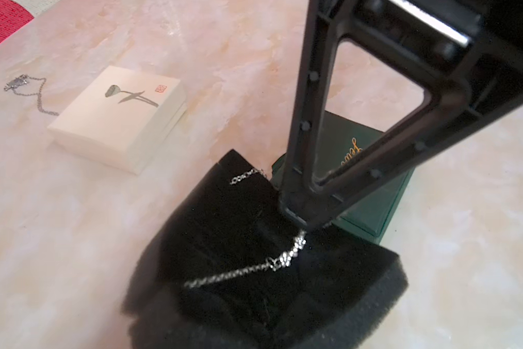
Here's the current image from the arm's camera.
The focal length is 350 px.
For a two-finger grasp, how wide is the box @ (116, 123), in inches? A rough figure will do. 4 in.
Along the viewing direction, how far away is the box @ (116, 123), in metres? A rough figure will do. 0.30 m.
